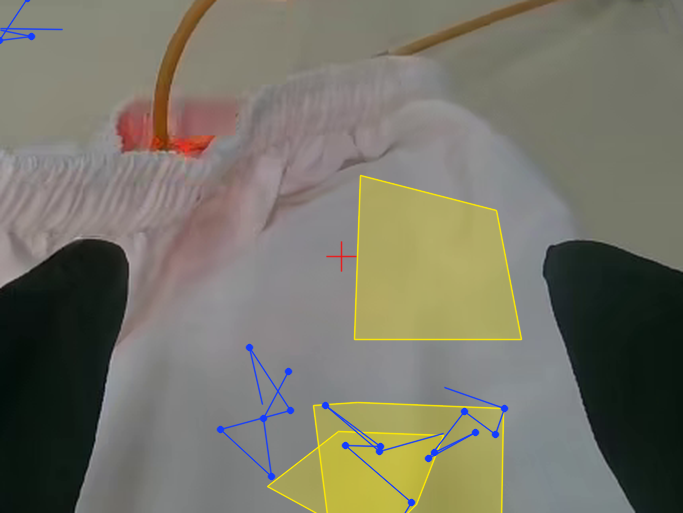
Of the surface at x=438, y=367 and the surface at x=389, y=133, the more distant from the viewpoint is the surface at x=389, y=133.
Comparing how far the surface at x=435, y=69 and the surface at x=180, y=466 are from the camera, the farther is the surface at x=435, y=69.
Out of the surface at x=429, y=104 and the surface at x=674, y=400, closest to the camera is the surface at x=674, y=400.
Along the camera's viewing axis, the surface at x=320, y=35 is 293mm out.
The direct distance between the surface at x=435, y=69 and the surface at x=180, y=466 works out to 184mm.
